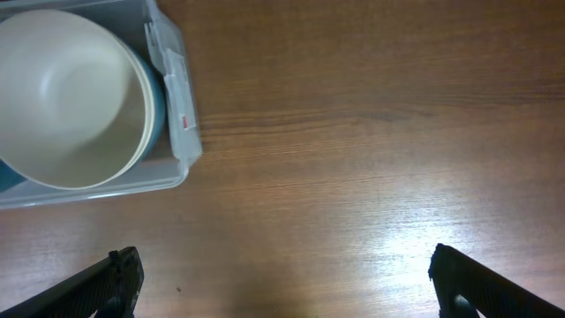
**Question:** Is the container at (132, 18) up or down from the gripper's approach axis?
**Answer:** up

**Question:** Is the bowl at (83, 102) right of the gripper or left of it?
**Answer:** left

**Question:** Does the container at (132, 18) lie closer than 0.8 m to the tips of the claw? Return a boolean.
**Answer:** True

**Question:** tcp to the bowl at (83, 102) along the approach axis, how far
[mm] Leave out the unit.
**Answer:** 266

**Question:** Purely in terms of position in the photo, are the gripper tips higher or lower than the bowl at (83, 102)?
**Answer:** Lower

